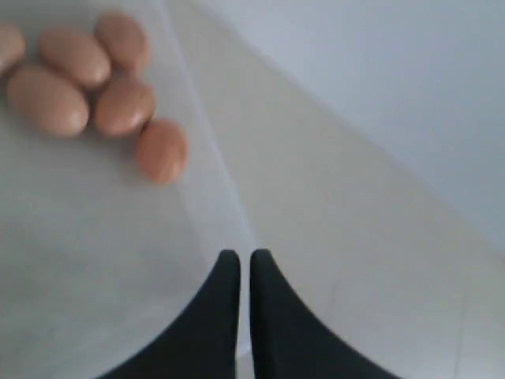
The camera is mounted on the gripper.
**Question:** wrist camera: gripper needs up or down to point at the brown egg located at (44, 98)? Format: JSON
**Answer:** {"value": "up"}

**Question:** Looking at the image, how far left or right of the fingertips is the brown egg located at (44, 98), in inches? Format: JSON Use signs: + is left.
**Answer:** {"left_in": 5.6}

**Question:** How far in front of the end effector tip, along its axis, is the brown egg located at (44, 98), in inches? Format: JSON
**Answer:** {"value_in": 6.9}

